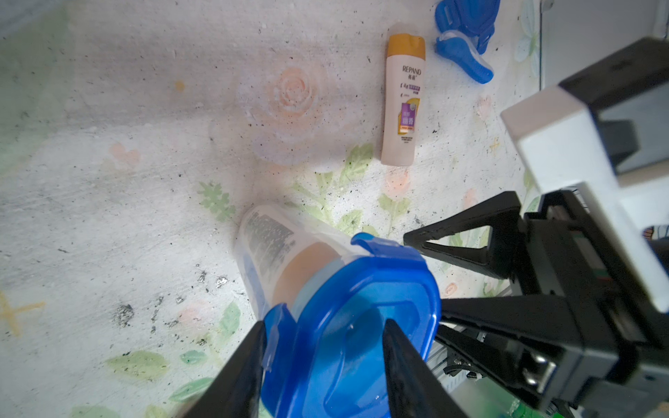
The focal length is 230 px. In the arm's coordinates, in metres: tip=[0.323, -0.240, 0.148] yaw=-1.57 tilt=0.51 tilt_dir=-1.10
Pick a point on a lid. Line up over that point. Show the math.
Lid: at (347, 332)
Spot straight below the gripper: (327, 335)
Offset right in the picture ≈ 0.005 m
Offset up in the picture ≈ 0.005 m
Picture right, in the arm's axes = (cos(yaw), sin(yaw)) = (cos(-1.57), sin(-1.57)) = (0.001, -1.000)
Picture up, in the arm's axes = (-sin(yaw), cos(yaw)) = (1.000, 0.001)
Move = offset right × picture right + offset up × picture up = 0.005 × (0.001, -1.000) + 0.005 × (1.000, 0.001) = (0.005, -0.005) m
New position = tip + move = (0.323, -0.240) + (0.005, -0.005) = (0.328, -0.245) m
Distance to move = √(0.005² + (-0.005)²) = 0.007 m
Lined up to begin with (within 0.02 m)? 0.007 < 0.02, so yes
